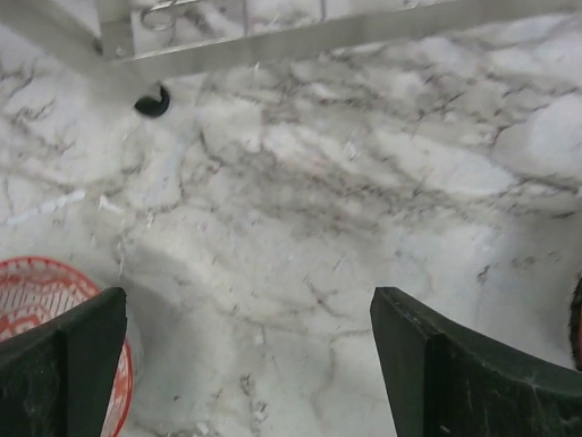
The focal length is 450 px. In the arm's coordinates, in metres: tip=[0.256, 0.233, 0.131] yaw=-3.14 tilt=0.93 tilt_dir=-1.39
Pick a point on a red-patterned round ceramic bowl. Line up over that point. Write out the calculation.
Red-patterned round ceramic bowl: pixel (24, 291)
Spot straight below the gripper: (301, 276)
Offset right in the picture ≈ -0.165 m
Offset up in the picture ≈ -0.009 m
Picture right, in the arm's axes = (cos(yaw), sin(yaw)) = (cos(-3.14), sin(-3.14)) = (-1.000, -0.002)
Picture up, in the arm's axes = (-sin(yaw), cos(yaw)) = (0.002, -1.000)
Move = offset right × picture right + offset up × picture up = -0.165 × (-1.000, -0.002) + (-0.009) × (0.002, -1.000) = (0.165, 0.009) m
Goal = tip + move = (0.256, 0.233) + (0.165, 0.009) = (0.421, 0.242) m
Distance to move = √(0.165² + 0.009²) = 0.165 m
Lined up before the move (within 0.02 m)? 0.165 ≥ 0.02, so no
